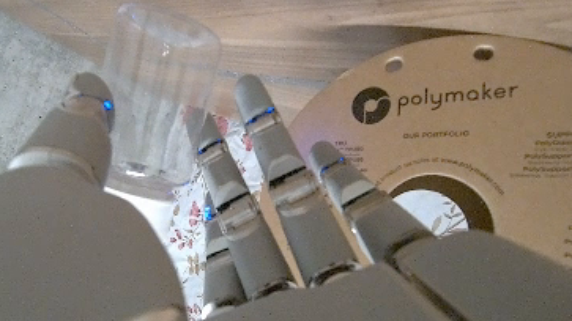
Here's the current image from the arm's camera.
Point (553, 241) vs point (309, 202), which is nearer the lens?
I'd say point (309, 202).

Could you check which is nearer to the camera, point (16, 147) or point (416, 18)?
Pretty sure it's point (416, 18).

Camera distance of point (363, 24)?
Maybe 254 mm.

How far is point (158, 142) from where the picture was taken?
Approximately 140 mm.

Please tell me the depth of point (180, 10) as seen from the camera.
It's about 322 mm away.

